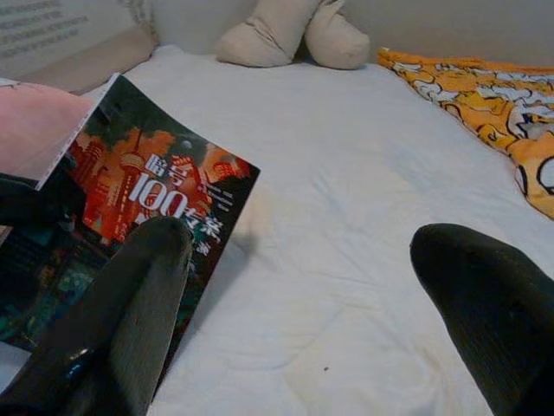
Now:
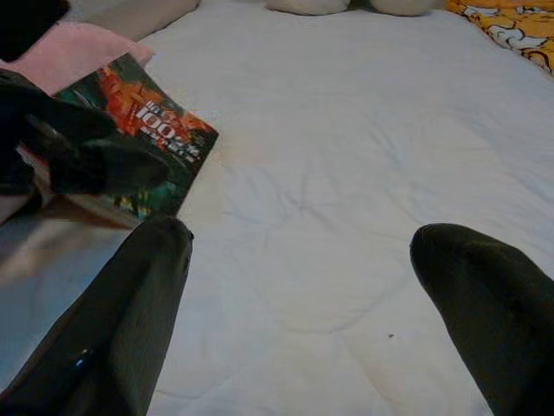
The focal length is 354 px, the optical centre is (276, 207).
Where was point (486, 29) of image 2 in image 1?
[412, 83]
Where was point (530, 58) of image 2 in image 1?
[446, 109]
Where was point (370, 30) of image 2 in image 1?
[312, 82]
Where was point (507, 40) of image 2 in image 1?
[428, 93]
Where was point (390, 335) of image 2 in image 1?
[325, 368]
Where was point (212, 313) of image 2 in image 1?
hidden
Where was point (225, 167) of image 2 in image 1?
hidden
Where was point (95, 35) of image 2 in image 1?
[45, 94]
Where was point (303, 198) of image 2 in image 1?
[248, 243]
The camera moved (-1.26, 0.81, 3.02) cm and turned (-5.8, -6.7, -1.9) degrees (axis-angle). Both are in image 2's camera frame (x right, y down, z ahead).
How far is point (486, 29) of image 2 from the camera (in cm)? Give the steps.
Same point in image 1: (412, 83)
Lens distortion: small
With the camera's turn undone = (412, 83) rotated by (5.8, 6.7, 1.9) degrees = (474, 38)
Disparity in x = 474 − 486 = -12 px
Pixels from centre = 474 − 276 = 198 px
Depth = (focal length × move right − pixels from centre × move ahead) / disparity = (354 × (-1.26) − 198 × 3.02) / (-12) = (-446.04 − 597.96) / (-12) = -1044 / (-12) = 87.0 cm
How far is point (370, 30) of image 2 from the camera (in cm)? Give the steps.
Same point in image 1: (312, 82)
Lens distortion: small
With the camera's turn undone = (312, 82) rotated by (5.8, 6.7, 1.9) degrees = (362, 39)
Disparity in y = 39 − 30 = 9 px, too small to triangulate
Estimated depth ≈ 86.0 cm
